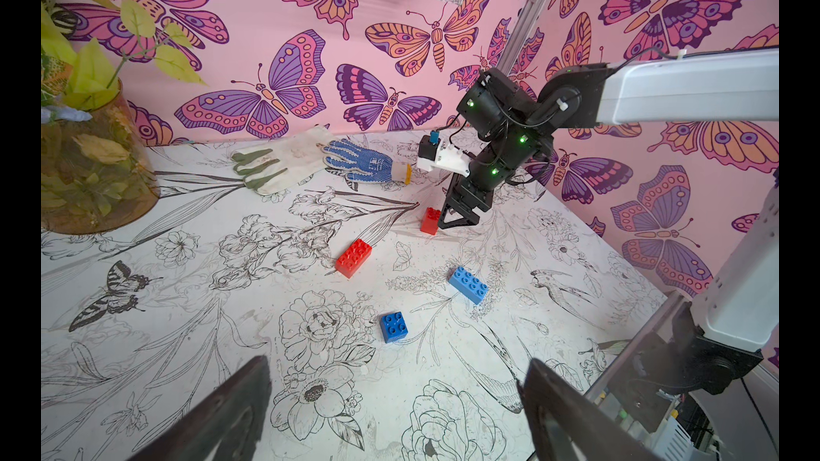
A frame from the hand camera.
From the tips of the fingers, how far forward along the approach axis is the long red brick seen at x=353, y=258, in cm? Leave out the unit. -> 30.2
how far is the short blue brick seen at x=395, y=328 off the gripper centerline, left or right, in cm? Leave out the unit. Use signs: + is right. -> -0.9
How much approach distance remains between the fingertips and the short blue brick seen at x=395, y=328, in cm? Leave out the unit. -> 21.3
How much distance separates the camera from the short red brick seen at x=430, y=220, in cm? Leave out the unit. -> 53.4
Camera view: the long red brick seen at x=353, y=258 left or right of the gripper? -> left
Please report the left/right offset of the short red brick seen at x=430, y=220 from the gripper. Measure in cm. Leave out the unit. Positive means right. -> +6.1
